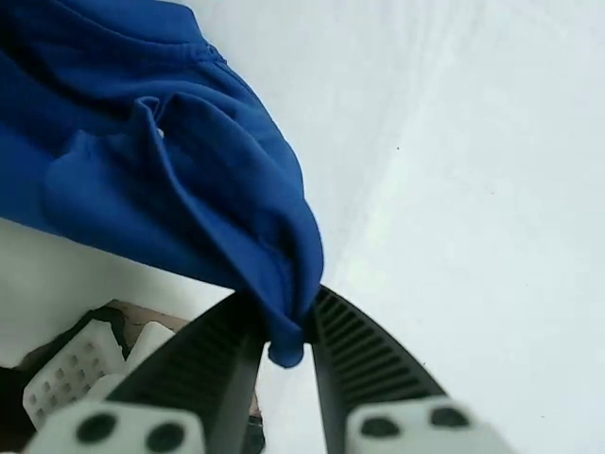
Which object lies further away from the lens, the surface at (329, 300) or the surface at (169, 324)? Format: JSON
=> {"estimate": "surface at (169, 324)"}
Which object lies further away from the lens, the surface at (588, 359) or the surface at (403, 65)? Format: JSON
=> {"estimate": "surface at (588, 359)"}
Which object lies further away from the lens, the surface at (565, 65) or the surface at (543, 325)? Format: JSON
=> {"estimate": "surface at (543, 325)"}
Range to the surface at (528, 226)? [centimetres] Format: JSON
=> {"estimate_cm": 22.5}
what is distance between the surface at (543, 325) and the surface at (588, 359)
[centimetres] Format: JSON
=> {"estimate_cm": 4.0}
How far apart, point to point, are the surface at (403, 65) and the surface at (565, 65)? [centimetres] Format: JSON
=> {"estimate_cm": 7.9}
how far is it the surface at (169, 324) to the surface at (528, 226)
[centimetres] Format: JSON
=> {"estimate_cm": 19.5}
